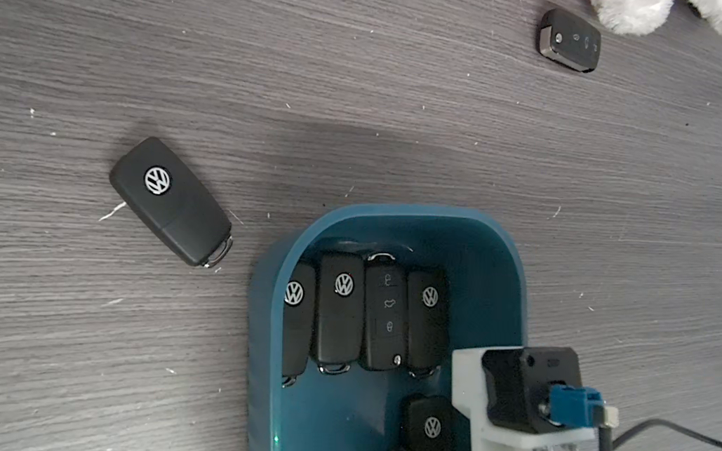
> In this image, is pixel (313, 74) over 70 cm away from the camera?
No.
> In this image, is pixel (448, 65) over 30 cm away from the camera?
Yes.
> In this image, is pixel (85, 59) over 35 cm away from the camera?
No.
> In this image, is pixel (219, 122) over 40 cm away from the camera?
No.
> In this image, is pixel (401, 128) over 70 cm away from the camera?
No.
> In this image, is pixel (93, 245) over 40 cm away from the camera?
No.
